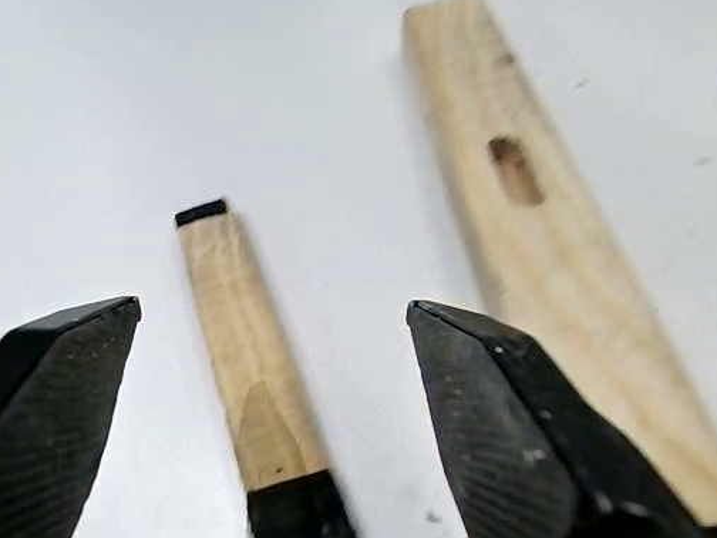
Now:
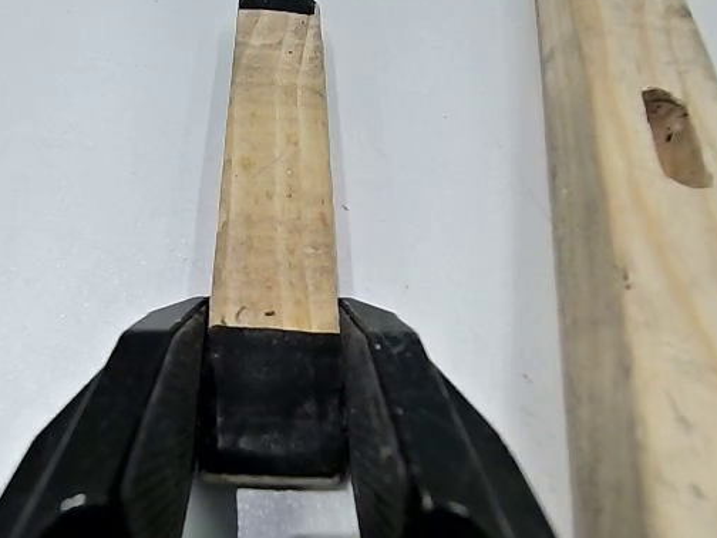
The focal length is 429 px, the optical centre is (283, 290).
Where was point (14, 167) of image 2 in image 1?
hidden
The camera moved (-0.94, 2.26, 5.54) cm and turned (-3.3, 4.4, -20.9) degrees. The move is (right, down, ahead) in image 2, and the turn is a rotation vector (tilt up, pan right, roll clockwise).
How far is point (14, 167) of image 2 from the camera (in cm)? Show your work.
In image 1: hidden, so can't triangulate
Depth by eye: about 11.8 cm
